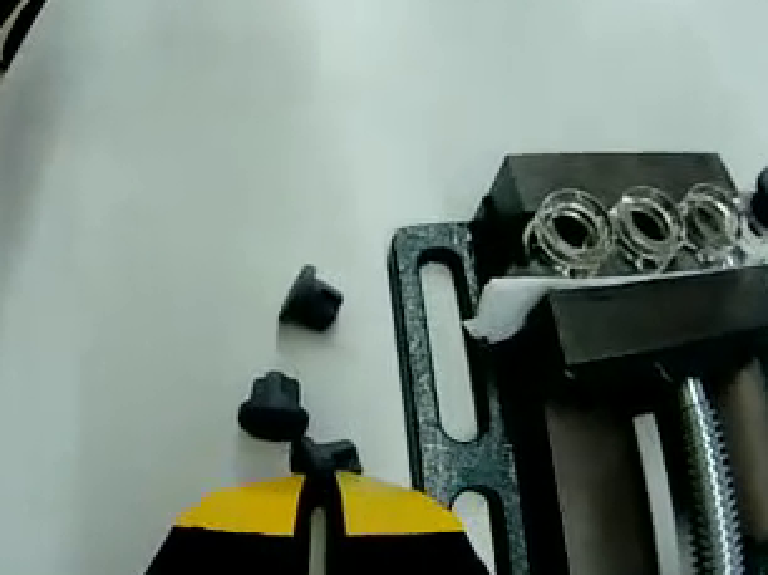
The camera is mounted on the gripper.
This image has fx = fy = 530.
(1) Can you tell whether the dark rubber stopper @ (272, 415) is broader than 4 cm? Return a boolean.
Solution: false
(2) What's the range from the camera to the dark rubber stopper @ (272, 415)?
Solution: approximately 13.0 cm
